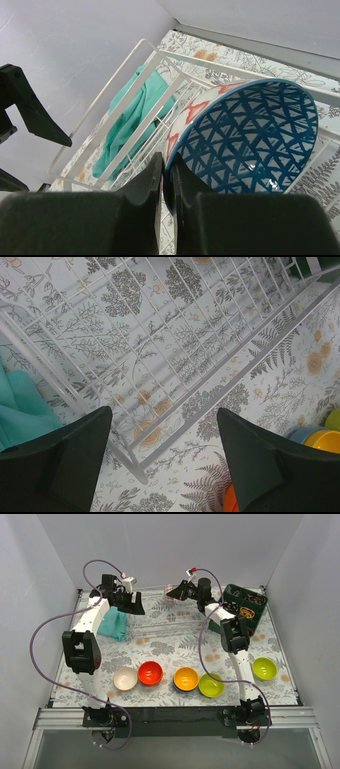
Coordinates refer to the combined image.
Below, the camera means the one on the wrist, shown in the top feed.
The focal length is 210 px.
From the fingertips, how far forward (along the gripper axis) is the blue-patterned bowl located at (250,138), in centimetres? 3.0 centimetres
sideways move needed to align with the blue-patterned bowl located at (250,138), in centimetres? 7.1 centimetres to the right
